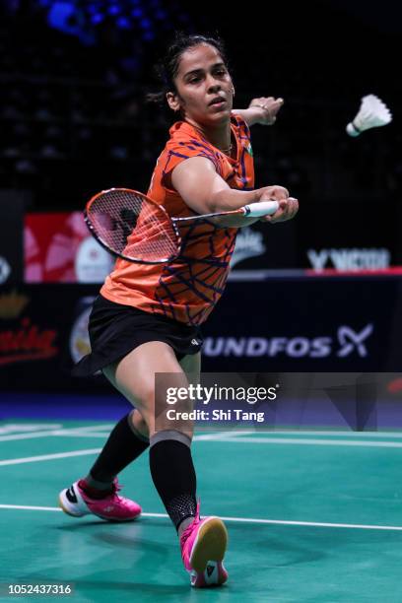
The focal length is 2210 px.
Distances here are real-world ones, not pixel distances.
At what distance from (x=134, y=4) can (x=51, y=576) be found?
2882 cm

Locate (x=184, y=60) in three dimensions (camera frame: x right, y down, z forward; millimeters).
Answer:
(-53, -788, 7227)

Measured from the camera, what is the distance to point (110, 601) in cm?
621

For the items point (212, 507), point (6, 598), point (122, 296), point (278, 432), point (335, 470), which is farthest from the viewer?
point (278, 432)

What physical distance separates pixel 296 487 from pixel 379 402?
5.92 m

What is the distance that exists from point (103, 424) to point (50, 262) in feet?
21.1

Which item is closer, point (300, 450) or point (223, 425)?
point (223, 425)

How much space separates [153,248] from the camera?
713 cm

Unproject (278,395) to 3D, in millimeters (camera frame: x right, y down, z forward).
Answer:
(337, 411, 9641)

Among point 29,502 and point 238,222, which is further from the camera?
point 29,502

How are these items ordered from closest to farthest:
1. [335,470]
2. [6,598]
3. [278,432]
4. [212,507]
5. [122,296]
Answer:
[6,598]
[122,296]
[212,507]
[335,470]
[278,432]

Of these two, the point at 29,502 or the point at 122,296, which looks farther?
the point at 29,502

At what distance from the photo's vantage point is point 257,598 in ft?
20.4

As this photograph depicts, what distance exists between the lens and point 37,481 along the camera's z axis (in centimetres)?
1037

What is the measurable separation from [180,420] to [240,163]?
3.40ft

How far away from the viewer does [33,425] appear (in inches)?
583

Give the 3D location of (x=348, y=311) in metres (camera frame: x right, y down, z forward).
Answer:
(1.07, 0.07, 15.98)

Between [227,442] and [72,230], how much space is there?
8.27 meters

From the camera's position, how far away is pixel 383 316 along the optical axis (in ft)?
52.1

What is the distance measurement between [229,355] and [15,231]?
4612 millimetres

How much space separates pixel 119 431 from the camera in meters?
8.34

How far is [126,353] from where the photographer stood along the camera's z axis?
7051mm

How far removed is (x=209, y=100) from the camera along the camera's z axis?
712 cm
